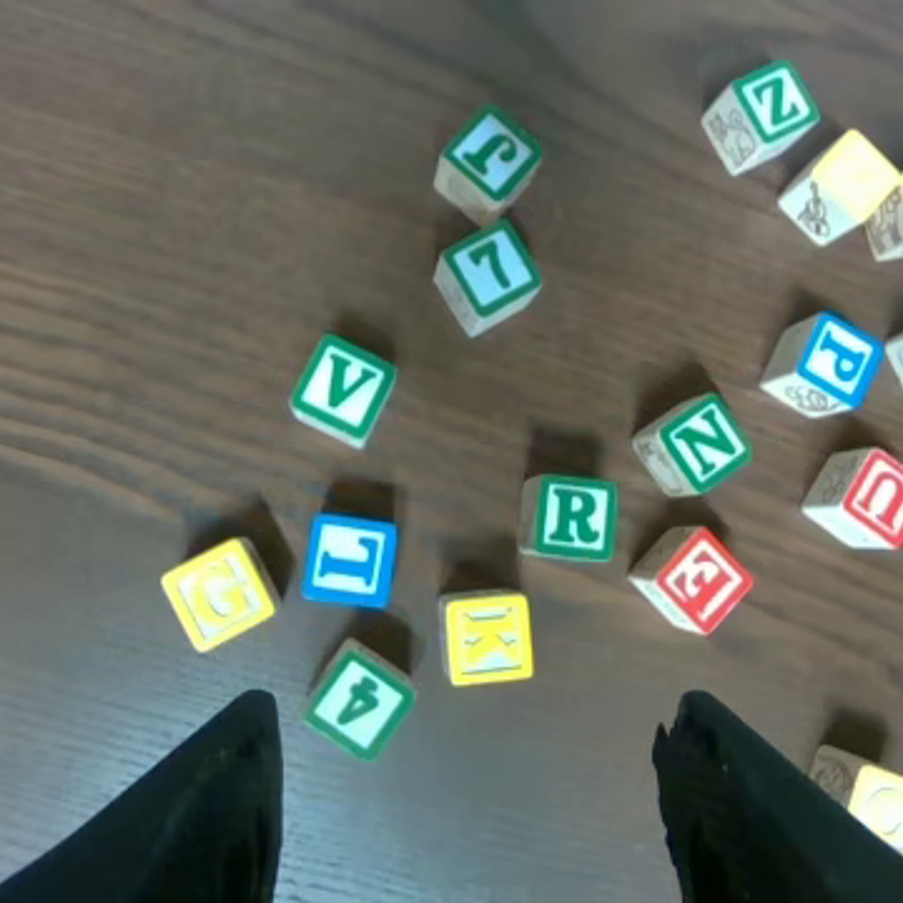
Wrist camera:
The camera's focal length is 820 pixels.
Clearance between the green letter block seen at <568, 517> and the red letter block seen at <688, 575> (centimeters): 1.8
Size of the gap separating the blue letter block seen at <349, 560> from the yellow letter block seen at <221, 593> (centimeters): 0.9
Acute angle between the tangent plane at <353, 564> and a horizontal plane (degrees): 0
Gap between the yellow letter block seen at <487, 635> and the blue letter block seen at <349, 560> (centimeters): 1.8
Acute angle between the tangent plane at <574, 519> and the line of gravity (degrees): 90
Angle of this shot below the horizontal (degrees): 81
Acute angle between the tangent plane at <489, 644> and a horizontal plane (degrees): 1
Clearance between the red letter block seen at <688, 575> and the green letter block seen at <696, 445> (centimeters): 1.3
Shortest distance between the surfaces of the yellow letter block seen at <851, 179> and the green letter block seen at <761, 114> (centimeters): 1.1
